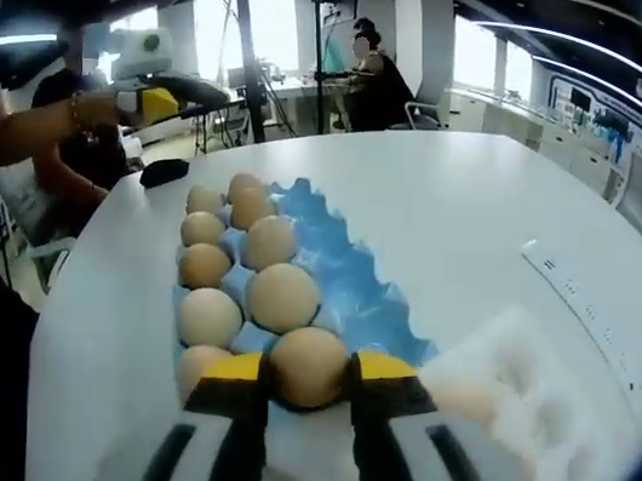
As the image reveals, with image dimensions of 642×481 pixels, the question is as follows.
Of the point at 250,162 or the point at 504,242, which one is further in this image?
the point at 250,162

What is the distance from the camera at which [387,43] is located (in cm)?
323.5

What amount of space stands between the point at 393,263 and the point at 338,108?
1.983m

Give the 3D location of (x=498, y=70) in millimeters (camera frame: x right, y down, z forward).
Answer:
(4174, -3857, 3805)

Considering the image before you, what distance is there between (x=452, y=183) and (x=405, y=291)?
245 millimetres

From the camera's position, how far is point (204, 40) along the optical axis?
2720 millimetres

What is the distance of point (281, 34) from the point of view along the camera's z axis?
3.011 meters

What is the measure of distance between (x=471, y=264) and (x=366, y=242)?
0.110 m

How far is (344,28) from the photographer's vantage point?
119.8 cm

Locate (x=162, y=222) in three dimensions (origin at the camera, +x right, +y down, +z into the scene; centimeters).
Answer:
(-20.3, -2.2, 28.2)

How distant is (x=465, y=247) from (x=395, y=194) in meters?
0.122

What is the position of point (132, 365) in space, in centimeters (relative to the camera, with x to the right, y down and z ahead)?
(-13.9, 9.5, 13.5)

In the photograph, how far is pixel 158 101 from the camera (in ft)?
0.596

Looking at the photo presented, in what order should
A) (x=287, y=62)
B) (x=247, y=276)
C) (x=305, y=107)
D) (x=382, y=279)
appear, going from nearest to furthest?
(x=247, y=276)
(x=382, y=279)
(x=305, y=107)
(x=287, y=62)

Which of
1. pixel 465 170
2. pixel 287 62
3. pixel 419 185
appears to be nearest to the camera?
pixel 419 185

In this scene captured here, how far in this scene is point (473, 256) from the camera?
0.746ft

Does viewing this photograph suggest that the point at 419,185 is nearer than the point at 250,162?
Yes

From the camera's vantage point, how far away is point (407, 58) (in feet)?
10.180

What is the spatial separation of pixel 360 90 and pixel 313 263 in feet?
6.509

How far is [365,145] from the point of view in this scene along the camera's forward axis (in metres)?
0.478

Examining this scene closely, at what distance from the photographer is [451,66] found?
3112 millimetres

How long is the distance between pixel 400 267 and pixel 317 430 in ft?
0.518

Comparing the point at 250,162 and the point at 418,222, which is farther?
the point at 250,162
